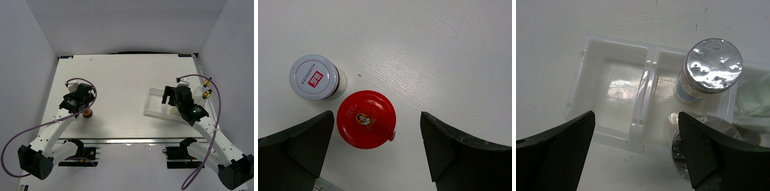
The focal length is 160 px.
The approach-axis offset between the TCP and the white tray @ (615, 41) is 0.149m.
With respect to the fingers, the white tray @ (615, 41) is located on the left.
